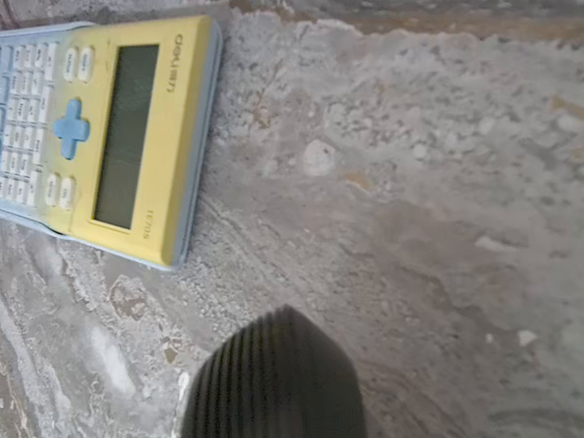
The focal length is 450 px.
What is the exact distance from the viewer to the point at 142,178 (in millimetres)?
150

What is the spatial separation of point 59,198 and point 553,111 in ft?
0.537

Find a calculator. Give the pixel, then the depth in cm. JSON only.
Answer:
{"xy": [81, 141], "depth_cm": 16.6}

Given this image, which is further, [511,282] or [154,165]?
[154,165]

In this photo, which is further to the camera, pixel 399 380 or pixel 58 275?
pixel 58 275

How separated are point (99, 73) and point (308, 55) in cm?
7.9

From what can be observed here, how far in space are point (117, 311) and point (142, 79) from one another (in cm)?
8.3

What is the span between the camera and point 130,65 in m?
0.159

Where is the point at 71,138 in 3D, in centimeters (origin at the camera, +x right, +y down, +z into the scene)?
(-8.4, -2.8, 16.9)

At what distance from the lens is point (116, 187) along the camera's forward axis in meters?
0.157

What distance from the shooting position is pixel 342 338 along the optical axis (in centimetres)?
12.6

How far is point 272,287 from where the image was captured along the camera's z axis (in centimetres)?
13.9

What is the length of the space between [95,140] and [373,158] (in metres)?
0.102

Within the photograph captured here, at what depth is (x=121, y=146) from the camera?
0.158 meters

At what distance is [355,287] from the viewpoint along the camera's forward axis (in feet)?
0.412

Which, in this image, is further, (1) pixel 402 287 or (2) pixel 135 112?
(2) pixel 135 112

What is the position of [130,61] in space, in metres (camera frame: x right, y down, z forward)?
(-0.057, -0.051, 0.159)

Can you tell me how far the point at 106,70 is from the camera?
0.164 m
